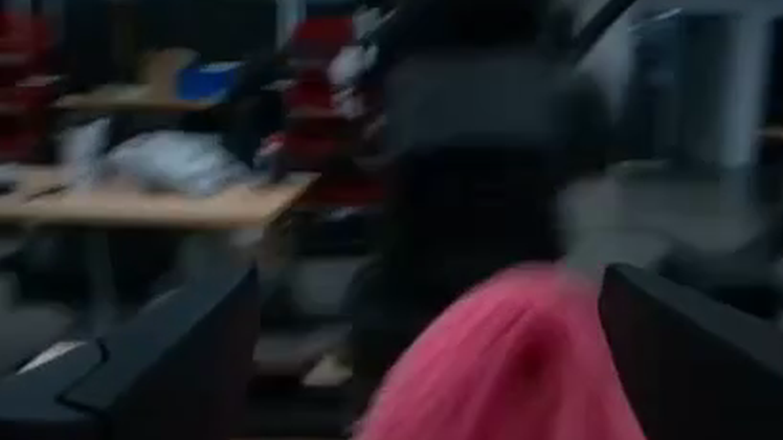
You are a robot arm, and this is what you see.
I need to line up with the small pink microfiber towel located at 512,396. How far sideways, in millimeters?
14 mm to the right.
